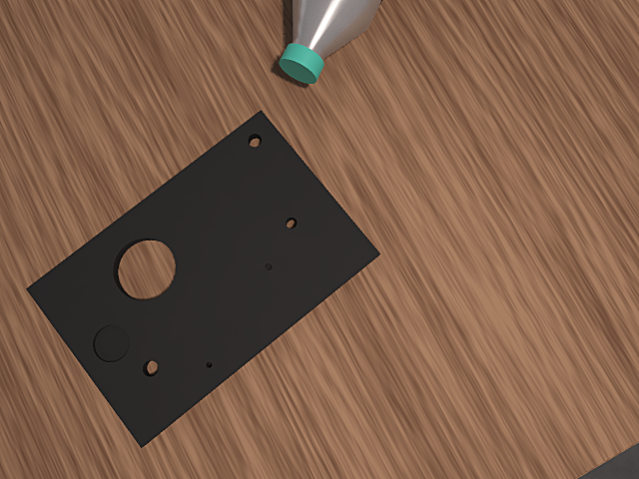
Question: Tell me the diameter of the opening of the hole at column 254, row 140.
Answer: ~10 mm

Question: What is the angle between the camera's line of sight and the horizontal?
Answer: ~81 deg

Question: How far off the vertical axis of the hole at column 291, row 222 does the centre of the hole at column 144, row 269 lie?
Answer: ~111 mm

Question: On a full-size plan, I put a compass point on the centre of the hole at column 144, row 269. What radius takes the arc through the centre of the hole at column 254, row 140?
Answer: ~124 mm

